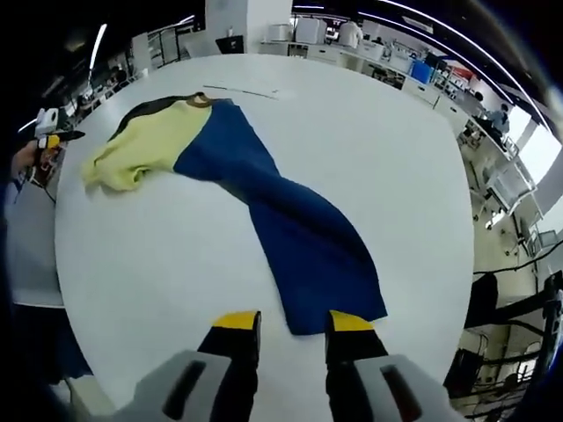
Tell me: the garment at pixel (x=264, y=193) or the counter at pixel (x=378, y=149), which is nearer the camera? the garment
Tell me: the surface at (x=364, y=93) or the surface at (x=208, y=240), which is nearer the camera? the surface at (x=208, y=240)
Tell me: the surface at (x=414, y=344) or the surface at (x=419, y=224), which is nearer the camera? the surface at (x=414, y=344)
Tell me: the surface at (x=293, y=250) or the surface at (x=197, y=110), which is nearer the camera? the surface at (x=293, y=250)
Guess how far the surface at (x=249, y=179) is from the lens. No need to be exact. 19 cm
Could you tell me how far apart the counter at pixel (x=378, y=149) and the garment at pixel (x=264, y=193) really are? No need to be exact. 21 cm
